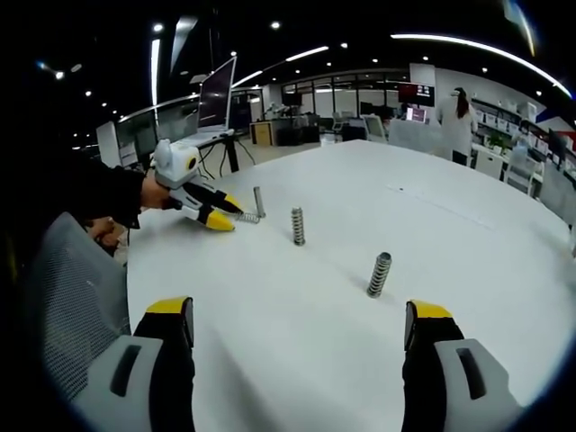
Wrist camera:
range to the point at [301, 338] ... 16 cm
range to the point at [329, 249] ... 26 cm
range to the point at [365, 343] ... 14 cm
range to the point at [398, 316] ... 16 cm
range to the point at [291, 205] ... 38 cm
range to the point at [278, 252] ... 27 cm
